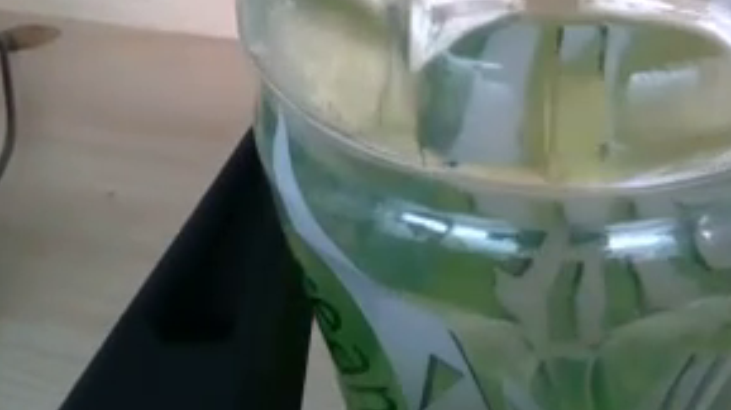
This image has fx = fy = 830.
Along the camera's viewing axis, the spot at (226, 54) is 61 centimeters out.
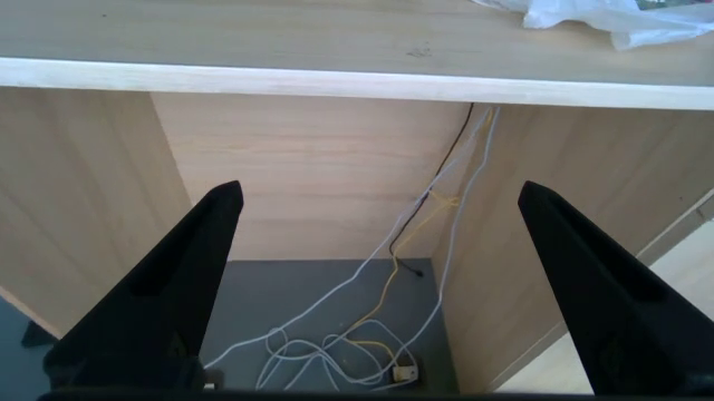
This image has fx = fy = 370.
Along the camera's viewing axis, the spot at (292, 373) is 107 centimeters out.
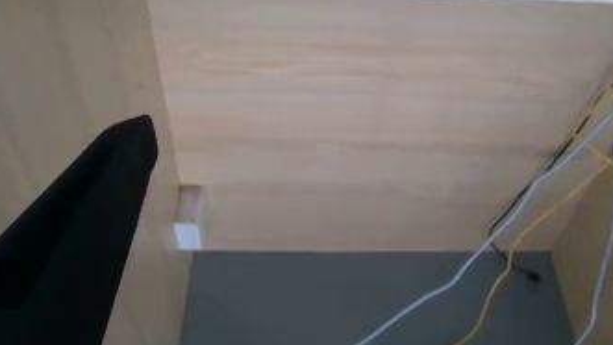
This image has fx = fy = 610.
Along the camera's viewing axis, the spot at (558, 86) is 95 centimeters out.
